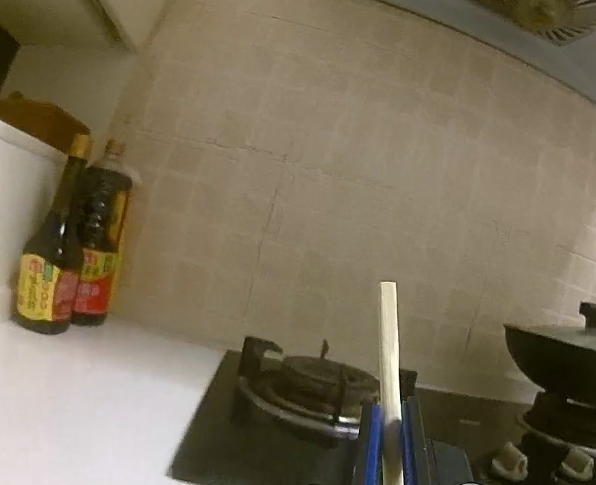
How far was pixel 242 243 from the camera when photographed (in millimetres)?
777

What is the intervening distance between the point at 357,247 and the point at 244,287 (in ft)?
0.732

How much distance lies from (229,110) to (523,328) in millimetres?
650

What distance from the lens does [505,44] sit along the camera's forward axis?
80.2 centimetres

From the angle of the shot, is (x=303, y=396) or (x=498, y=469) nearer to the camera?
(x=498, y=469)

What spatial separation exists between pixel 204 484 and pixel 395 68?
805 mm

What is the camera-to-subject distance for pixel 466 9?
767mm

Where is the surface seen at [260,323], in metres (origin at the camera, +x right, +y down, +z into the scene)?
(-0.071, 0.147, 0.773)

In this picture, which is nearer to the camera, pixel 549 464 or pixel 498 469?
pixel 498 469

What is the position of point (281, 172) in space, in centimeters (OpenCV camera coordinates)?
(-3.4, -13.1, 78.7)

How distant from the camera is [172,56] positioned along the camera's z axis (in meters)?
0.784

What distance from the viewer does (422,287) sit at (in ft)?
2.599

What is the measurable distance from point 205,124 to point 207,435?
60.0 centimetres

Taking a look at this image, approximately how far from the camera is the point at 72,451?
0.256 metres

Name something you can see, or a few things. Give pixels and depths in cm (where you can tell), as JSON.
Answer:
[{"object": "white counter", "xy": [49, 425], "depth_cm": 27.9}, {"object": "wooden chopstick", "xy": [394, 474]}]

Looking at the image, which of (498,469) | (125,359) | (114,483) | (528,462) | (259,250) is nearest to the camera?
(114,483)

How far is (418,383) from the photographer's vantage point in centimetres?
78.4

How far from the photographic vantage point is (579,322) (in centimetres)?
80.9
